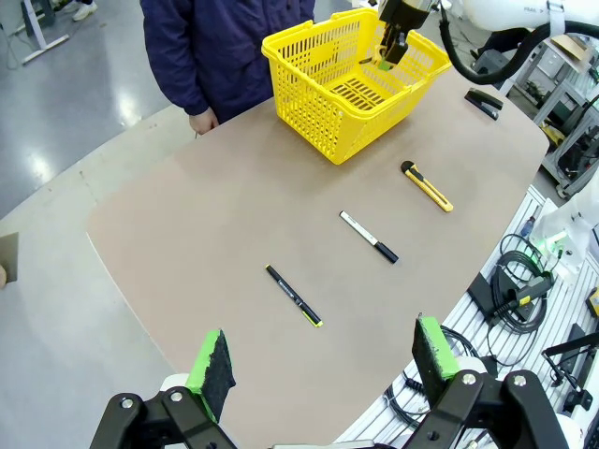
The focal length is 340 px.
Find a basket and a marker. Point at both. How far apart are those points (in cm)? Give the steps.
Basket: pixel (338, 100), depth ~ 50.4 cm
Marker: pixel (285, 287), depth ~ 55.2 cm
Difference in the image plane ~ 31.0 cm
Depth difference = 55.2 - 50.4 = 4.8 cm
Total distance = sqrt(difference in the image plane**2 + depth difference**2) = sqrt(31.0**2 + 4.8**2) = 31.4 cm
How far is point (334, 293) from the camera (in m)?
0.563
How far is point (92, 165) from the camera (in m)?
1.625
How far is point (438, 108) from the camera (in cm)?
82.5
